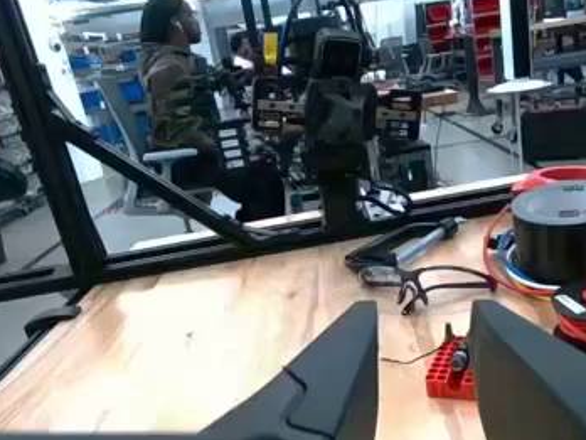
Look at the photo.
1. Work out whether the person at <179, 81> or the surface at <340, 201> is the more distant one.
the person at <179, 81>
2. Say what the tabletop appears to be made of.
The tabletop appears to be made of light-coloured wood.
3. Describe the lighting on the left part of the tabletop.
Bright light reflects off the left part of the tabletop, leaving a washed-out glare.
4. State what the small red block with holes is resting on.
The small red block is resting on the light wooden tabletop.
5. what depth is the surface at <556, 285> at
46.0 cm
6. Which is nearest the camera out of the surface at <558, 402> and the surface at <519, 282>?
the surface at <558, 402>
